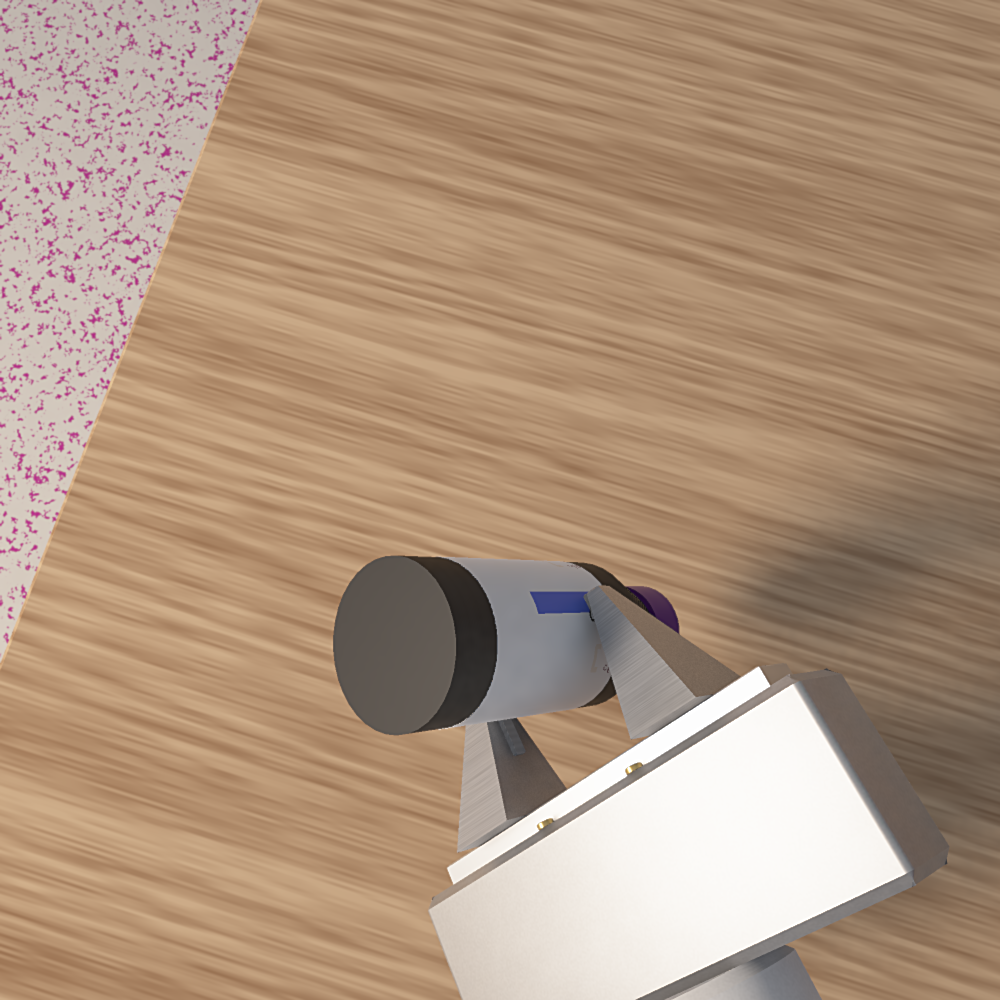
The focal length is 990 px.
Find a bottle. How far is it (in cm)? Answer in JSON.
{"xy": [474, 640], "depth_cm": 23.7}
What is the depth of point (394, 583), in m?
0.247
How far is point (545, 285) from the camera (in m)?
0.396
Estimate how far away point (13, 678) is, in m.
0.366
